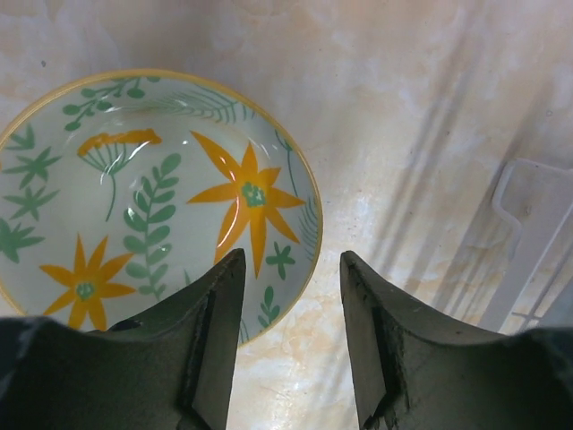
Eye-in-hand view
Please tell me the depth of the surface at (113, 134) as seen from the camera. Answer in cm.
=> Somewhere near 14.0cm.
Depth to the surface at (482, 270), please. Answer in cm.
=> Maybe 24.0cm.
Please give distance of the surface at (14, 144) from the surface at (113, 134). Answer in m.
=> roughly 0.037m
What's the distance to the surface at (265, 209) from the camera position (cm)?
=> 16.1cm, roughly.
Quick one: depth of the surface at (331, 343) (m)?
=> Approximately 0.246m.
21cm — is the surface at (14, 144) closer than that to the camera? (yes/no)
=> yes
